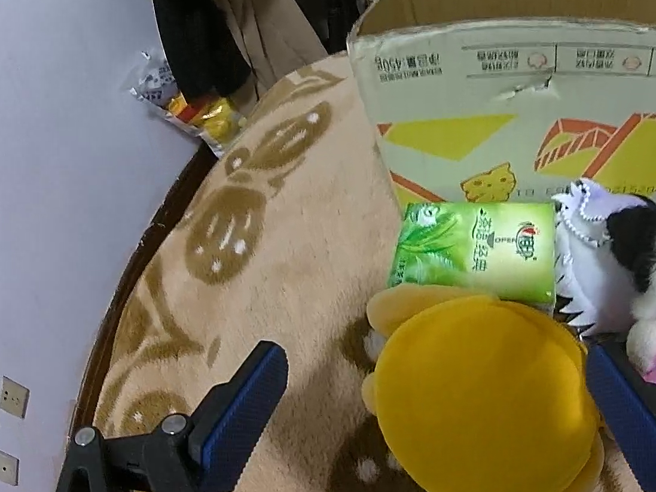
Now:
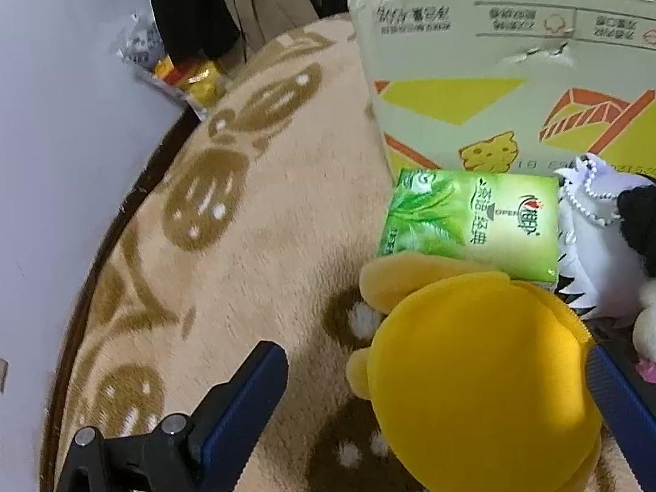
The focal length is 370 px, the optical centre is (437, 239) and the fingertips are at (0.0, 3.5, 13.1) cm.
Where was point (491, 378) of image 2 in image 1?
[488, 392]
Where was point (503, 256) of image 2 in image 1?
[503, 281]
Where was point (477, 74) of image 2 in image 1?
[470, 112]
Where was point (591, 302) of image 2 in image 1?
[590, 319]
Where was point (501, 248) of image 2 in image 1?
[501, 274]
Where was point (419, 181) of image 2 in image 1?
[424, 214]
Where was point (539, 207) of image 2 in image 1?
[536, 233]
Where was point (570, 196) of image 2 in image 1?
[566, 220]
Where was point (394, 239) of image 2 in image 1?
[403, 269]
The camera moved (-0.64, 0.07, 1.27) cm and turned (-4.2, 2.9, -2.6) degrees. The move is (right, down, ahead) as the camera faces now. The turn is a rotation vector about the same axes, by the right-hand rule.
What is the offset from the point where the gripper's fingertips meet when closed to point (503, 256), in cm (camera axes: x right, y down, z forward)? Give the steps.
Same point in image 1: (503, 281)
Lens distortion: small
Without the rotation = (503, 281) rotated by (4.2, -2.9, 2.6) degrees = (482, 256)
Shift in x = 482 - 503 = -21 px
Pixels from centre = 482 - 437 = 45 px
Depth = (focal length * move right - pixels from centre * move ahead) / shift = (370 * (-0.64) - 45 * 1.27) / (-21) = (-236.8 - 57.15) / (-21) = -293.95 / (-21) = 14.0 cm
Right of the camera = (x - centre x) * depth / focal length = (503 - 437) * 14.0 / 370 = 2.5 cm
Down from the camera = (y - centre y) * depth / focal length = (256 - 239) * 14.0 / 370 = 0.6 cm
From the fingertips = (right, down, depth) - fingertips = (2.5, 0.6, 14.0) - (0.0, 3.5, 13.1) = (2.5, -2.9, 0.9) cm
Is that point where the fingertips would close? no
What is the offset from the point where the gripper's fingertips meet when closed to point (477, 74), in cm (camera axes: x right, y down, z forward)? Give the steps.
Same point in image 1: (470, 112)
Lens distortion: small
Without the rotation = (470, 112) rotated by (4.2, -2.9, 2.6) degrees = (458, 83)
Shift in x = 458 - 477 = -19 px
Pixels from centre = 458 - 437 = 21 px
Depth = (focal length * move right - pixels from centre * move ahead) / shift = (370 * (-0.64) - 21 * 1.27) / (-19) = (-236.8 - 26.67) / (-19) = -263.47 / (-19) = 13.9 cm
Right of the camera: about 1.6 cm
Down from the camera: about -6.7 cm
From the fingertips = (right, down, depth) - fingertips = (1.6, -6.7, 13.9) - (0.0, 3.5, 13.1) = (1.6, -10.2, 0.8) cm
Is that point where the fingertips would close? no
